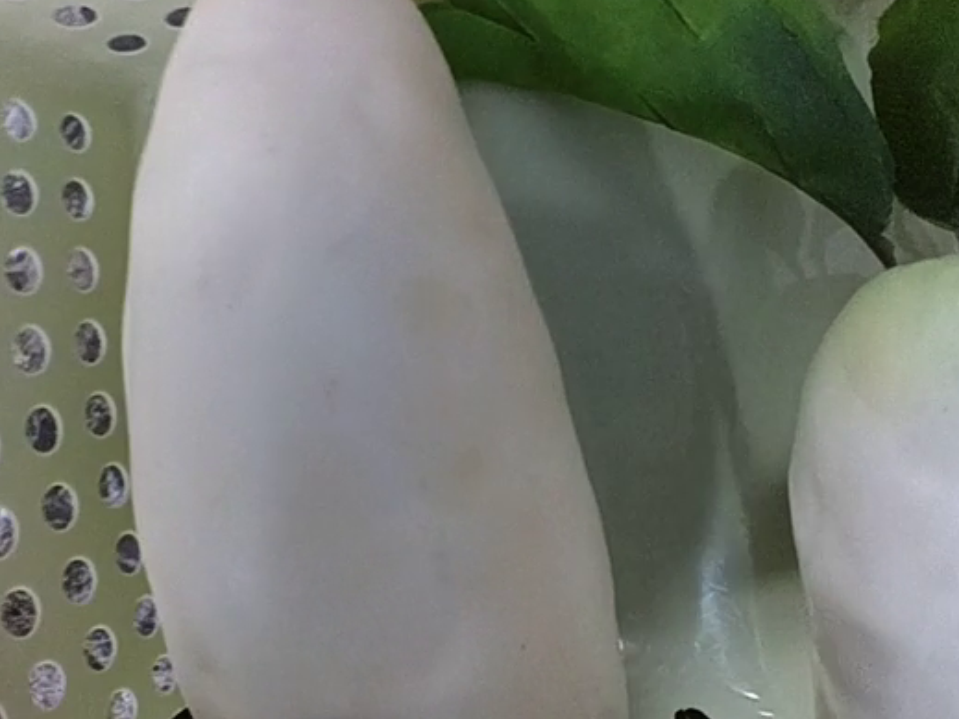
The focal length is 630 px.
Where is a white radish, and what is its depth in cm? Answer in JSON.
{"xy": [370, 527], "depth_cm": 6.6}
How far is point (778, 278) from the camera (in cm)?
10.0
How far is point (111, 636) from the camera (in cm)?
11.1
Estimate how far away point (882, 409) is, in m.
0.066
